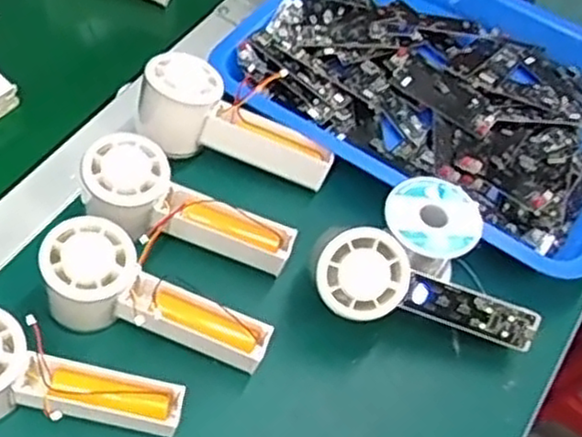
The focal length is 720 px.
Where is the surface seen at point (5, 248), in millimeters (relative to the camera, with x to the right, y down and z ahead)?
(-204, 21, 491)

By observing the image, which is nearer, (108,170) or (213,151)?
(108,170)

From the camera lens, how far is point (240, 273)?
503mm

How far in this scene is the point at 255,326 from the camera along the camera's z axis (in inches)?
17.72

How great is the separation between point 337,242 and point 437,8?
1.152ft

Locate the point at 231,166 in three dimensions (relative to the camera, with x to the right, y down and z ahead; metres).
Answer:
(-0.048, -0.039, 0.556)

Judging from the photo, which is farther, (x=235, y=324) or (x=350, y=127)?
(x=350, y=127)

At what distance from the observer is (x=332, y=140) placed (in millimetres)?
554

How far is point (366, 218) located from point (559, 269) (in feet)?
0.452

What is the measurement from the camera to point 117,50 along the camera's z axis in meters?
0.748

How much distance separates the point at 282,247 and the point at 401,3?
31.6cm

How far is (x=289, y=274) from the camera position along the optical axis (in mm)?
509

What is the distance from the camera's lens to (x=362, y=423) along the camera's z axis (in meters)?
0.466

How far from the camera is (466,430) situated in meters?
0.473

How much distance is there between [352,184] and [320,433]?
189mm

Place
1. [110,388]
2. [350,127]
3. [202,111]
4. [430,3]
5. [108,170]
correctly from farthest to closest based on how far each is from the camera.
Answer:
1. [430,3]
2. [350,127]
3. [202,111]
4. [108,170]
5. [110,388]

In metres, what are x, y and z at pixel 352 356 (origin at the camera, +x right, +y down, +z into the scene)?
(0.040, 0.095, 0.489)

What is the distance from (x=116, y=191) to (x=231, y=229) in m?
0.084

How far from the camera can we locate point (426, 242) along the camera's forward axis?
1.544ft

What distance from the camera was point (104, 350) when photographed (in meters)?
0.442

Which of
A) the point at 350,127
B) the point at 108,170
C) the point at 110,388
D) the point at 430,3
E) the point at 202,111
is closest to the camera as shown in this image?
the point at 110,388

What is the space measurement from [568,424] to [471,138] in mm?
818

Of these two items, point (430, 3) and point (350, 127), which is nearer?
point (350, 127)
